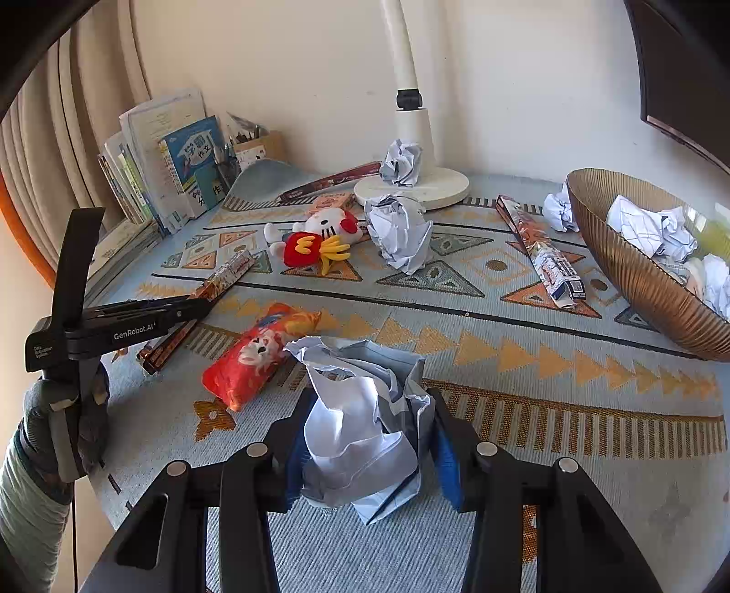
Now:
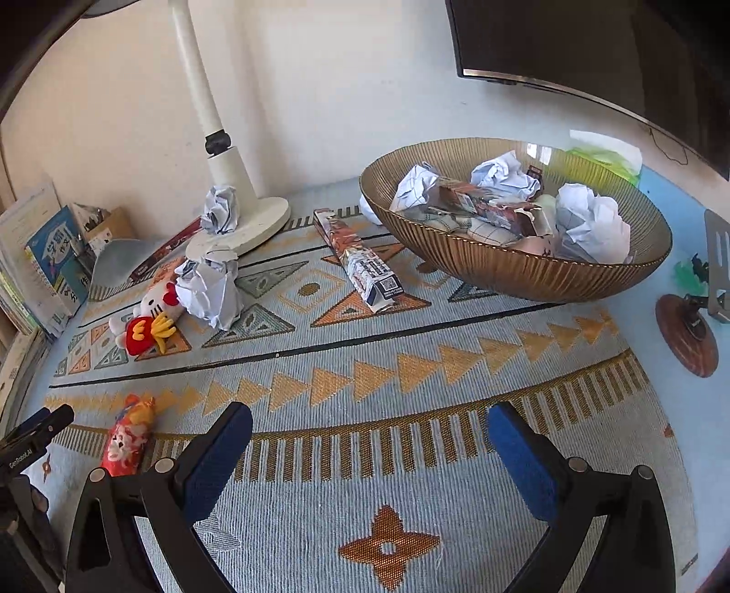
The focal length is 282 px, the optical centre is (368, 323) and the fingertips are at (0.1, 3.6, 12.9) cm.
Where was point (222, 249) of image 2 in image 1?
[410, 198]
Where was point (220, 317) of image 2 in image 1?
[412, 260]
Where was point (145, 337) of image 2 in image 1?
[311, 252]
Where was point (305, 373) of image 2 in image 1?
[495, 340]
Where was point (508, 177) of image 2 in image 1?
[675, 231]
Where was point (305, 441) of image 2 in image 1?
[489, 402]
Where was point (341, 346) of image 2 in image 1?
[528, 326]
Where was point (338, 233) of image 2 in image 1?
[527, 224]
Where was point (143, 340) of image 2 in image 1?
[307, 254]
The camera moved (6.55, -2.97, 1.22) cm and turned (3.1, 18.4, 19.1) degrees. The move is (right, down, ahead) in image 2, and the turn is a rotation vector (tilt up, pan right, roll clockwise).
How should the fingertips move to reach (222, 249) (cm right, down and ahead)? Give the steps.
In image 1: (410, 198)
Lens distortion: too large to triangulate
Estimated depth ≈ 24.8 cm
Right of the camera ≈ -14.5 cm
Down from the camera ≈ -7.4 cm
From the fingertips = (right, down, depth) - fingertips = (-14.5, -7.4, 24.8) - (0.1, 3.6, 12.9) = (-14.6, -11.0, 11.9) cm
Between the fingers? no
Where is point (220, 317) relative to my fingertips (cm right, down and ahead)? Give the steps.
In image 1: (412, 260)
Lens distortion: too large to triangulate
Estimated depth ≈ 19.8 cm
Right of the camera ≈ -11.5 cm
Down from the camera ≈ -0.5 cm
From the fingertips = (right, down, depth) - fingertips = (-11.5, -0.5, 19.8) - (0.1, 3.6, 12.9) = (-11.6, -4.1, 6.9) cm
Between the fingers? no
